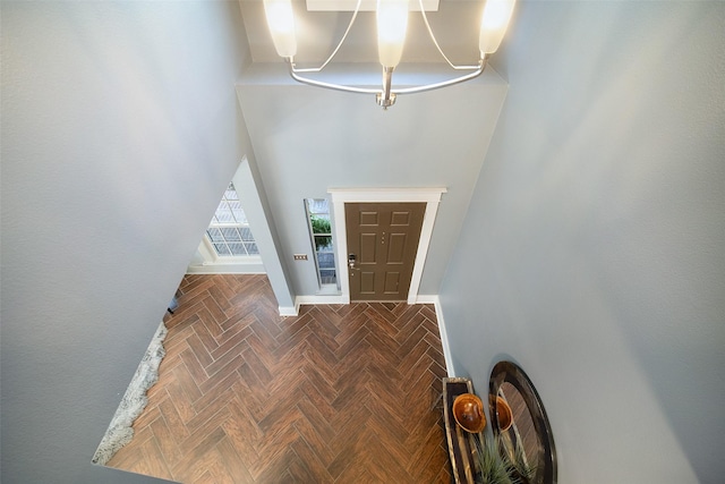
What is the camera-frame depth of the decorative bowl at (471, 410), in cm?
274.0
